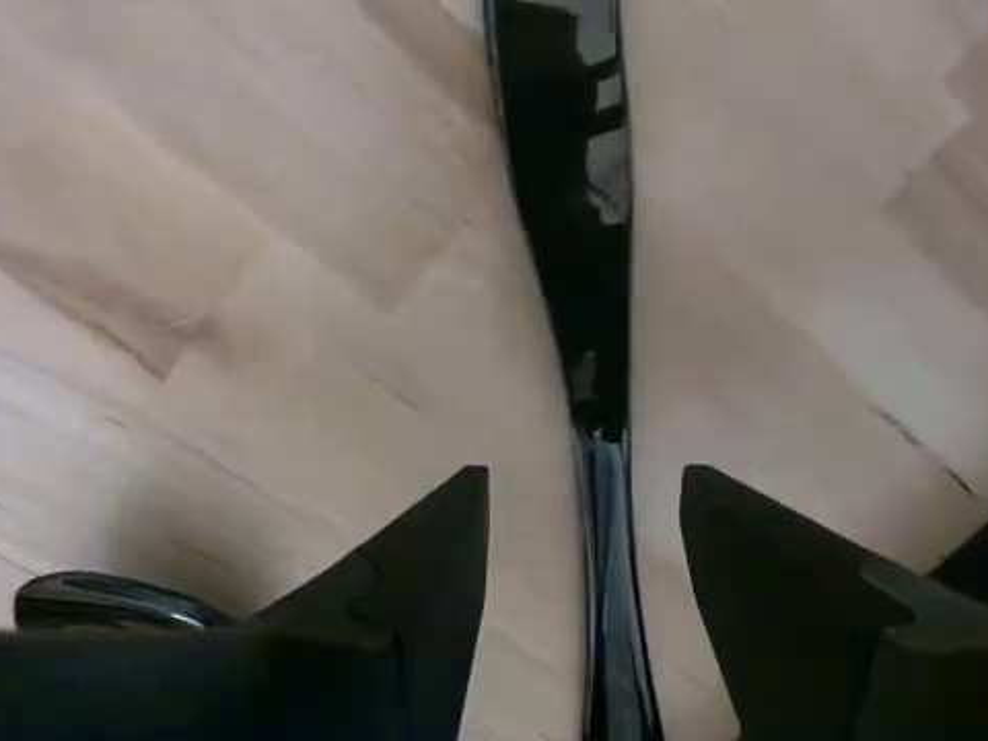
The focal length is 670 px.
In camera coordinates, the knife at (x=567, y=206) has a depth of 4.4 in.
The lateral shift required before the jaws line up with the knife at (x=567, y=206) is 0.1 in left.
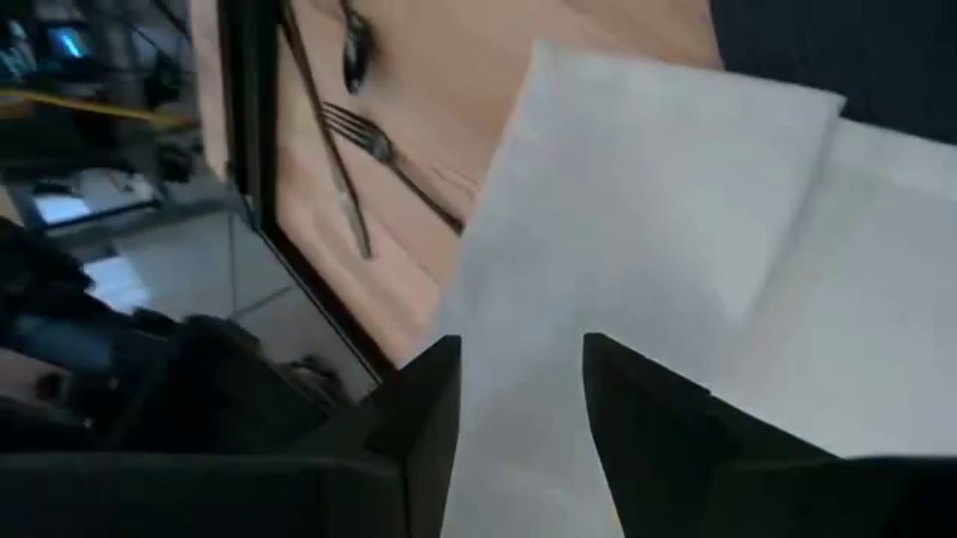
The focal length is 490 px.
In camera coordinates, the napkin sheet at (x=643, y=224) has a depth of 9.5 in.
The lateral shift required before the jaws line up with the napkin sheet at (x=643, y=224) is 2.8 in right.
